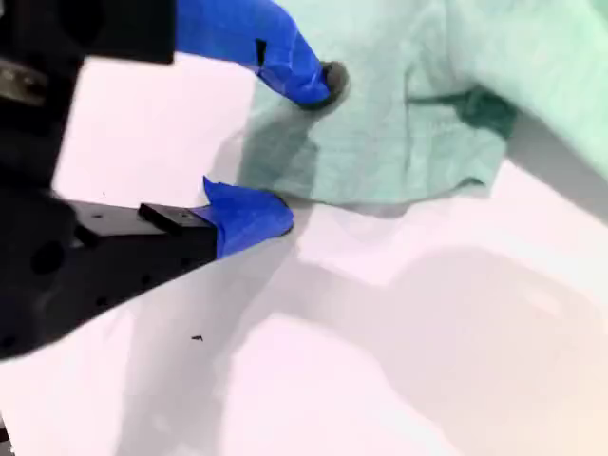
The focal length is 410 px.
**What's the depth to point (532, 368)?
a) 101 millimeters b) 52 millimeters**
a) 101 millimeters

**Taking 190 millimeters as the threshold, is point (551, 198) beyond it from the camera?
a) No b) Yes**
a) No

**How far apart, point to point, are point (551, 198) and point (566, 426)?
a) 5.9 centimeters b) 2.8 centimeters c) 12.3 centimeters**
a) 5.9 centimeters

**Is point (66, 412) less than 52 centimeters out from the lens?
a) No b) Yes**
b) Yes

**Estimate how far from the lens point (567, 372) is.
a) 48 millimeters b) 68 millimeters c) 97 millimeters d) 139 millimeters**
c) 97 millimeters

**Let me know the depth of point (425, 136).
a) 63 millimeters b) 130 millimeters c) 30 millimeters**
b) 130 millimeters

